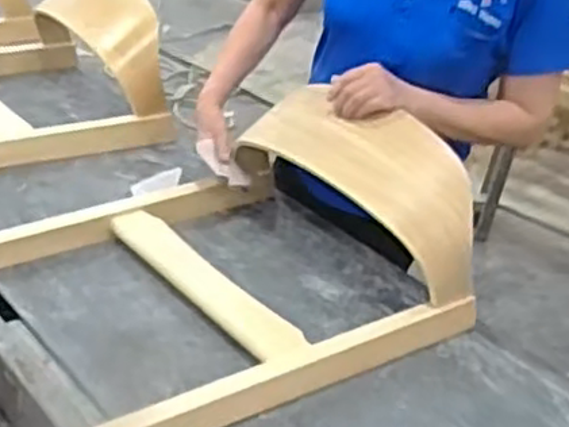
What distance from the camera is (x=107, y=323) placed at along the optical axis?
1.258 m

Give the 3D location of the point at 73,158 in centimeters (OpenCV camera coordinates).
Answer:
(-41.2, -10.9, 166.4)

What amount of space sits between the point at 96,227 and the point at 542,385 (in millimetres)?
743

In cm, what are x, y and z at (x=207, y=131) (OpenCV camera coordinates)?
(-13.7, -14.3, 152.6)

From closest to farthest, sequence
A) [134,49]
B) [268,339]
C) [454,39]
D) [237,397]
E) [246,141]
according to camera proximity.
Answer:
[237,397]
[268,339]
[454,39]
[246,141]
[134,49]

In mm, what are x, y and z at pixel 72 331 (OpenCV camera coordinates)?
(-311, 172, 1227)

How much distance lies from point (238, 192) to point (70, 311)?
0.454 meters

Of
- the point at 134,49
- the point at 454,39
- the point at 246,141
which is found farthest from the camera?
the point at 134,49

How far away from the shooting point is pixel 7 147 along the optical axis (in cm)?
159.2

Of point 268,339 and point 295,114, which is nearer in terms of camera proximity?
point 268,339

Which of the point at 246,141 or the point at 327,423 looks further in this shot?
the point at 246,141

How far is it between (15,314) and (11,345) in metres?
0.092

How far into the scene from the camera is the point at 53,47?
6.741ft

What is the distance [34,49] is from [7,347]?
1058 millimetres

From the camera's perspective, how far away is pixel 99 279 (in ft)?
4.469

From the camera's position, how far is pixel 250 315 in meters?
1.273

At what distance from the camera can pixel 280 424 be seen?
112.0 cm

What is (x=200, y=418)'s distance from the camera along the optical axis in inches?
41.71

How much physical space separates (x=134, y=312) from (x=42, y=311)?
0.459 ft

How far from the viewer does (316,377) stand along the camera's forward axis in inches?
46.54

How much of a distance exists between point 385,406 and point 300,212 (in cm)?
53.7

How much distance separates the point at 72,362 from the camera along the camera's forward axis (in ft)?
3.810

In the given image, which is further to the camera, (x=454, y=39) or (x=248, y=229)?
(x=248, y=229)
